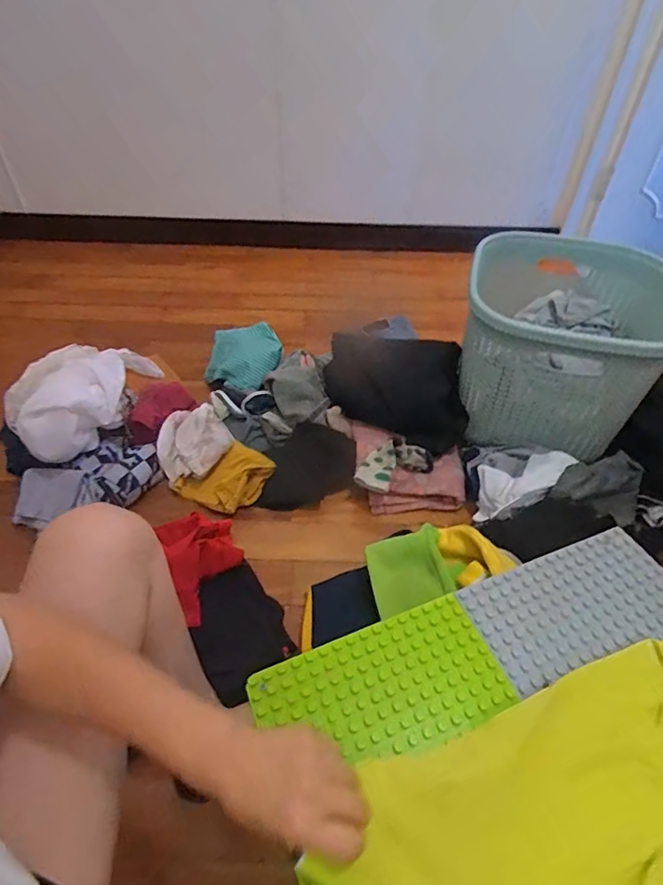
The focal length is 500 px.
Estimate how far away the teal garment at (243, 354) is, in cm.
128.2
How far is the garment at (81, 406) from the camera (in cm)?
107.3
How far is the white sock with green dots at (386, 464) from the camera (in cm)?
103.0
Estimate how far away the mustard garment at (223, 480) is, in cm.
103.9
